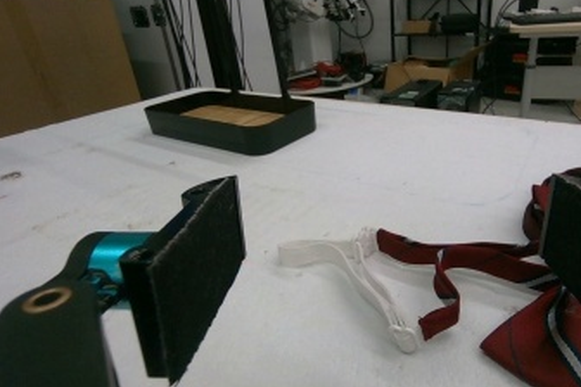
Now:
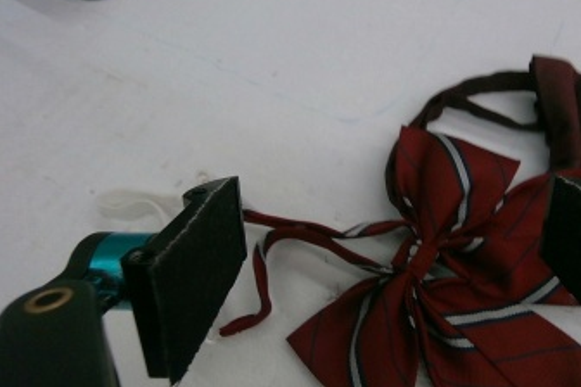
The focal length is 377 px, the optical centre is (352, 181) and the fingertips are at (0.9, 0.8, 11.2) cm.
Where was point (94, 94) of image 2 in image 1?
[262, 198]
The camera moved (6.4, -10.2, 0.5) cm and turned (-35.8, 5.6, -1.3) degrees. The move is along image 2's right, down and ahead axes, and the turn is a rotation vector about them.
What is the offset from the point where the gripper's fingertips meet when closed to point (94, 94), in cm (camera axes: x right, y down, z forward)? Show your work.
In image 1: (262, 198)
Lens distortion: small
With the camera's turn undone = (262, 198) rotated by (35.8, -5.6, 1.3) degrees = (201, -74)
Shift in y = -74 - 94 = -168 px
Pixels from centre = -74 - 181 = -255 px
Depth = (focal length · move down - pixels from centre · move ahead) / shift = (377 · (-10.2) - (-255) · 0.5) / (-168) = (-3845.4 - (-127.5)) / (-168) = -3717.9 / (-168) = 22.1 cm
Right of the camera ≈ -15.3 cm
Down from the camera ≈ -5.2 cm
From the fingertips = (right, down, depth) - fingertips = (-15.3, -5.2, 22.1) - (0.9, 0.8, 11.2) = (-16.2, -6.0, 10.9) cm
Between the fingers? no
